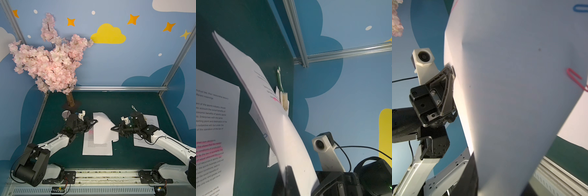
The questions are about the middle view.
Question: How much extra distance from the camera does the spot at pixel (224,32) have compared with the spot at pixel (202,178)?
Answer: Depth difference is 6.0 centimetres.

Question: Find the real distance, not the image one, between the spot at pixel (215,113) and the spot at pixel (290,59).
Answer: They're about 56.7 centimetres apart.

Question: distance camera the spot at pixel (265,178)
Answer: It's roughly 34.9 centimetres from the lens.

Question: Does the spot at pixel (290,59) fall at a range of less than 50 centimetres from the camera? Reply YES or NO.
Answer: NO.

